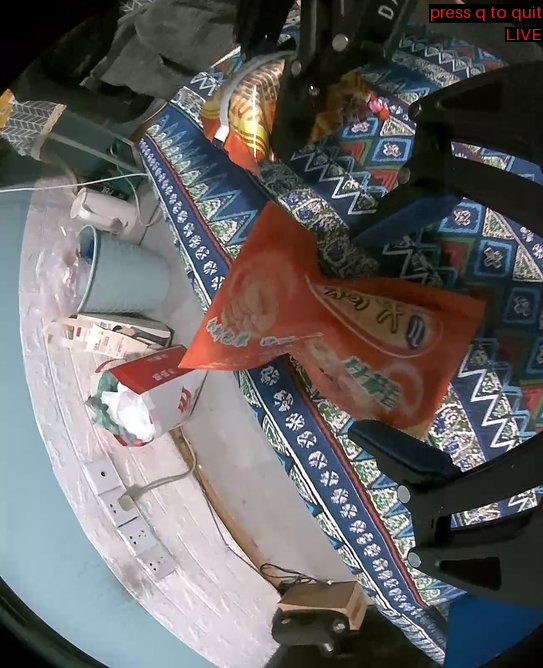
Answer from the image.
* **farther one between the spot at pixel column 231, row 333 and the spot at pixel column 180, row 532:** The spot at pixel column 180, row 532
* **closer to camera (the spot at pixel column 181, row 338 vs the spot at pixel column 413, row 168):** The spot at pixel column 413, row 168
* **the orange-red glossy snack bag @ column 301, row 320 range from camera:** 9 cm
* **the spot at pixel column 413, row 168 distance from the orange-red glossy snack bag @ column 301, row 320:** 7 cm
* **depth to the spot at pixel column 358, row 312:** 9 cm
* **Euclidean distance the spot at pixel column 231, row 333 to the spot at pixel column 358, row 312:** 5 cm
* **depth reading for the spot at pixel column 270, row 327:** 9 cm
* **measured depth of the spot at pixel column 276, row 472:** 58 cm
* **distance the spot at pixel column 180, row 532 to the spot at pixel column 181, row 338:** 54 cm
